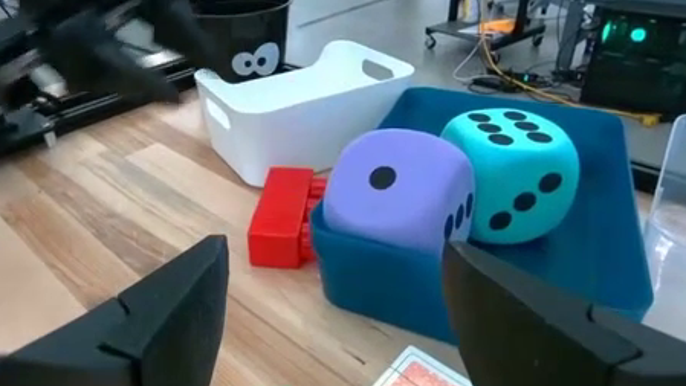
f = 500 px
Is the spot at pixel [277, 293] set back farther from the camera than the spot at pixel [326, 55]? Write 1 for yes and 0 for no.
0
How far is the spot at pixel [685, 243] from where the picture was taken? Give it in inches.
16.1
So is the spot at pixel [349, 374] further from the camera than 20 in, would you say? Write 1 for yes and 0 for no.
0
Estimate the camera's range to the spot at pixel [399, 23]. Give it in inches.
157.2
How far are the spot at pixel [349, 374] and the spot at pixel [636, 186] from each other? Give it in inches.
12.9
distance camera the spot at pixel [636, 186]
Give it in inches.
18.4
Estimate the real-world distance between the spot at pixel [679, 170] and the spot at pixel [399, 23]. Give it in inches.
149.3
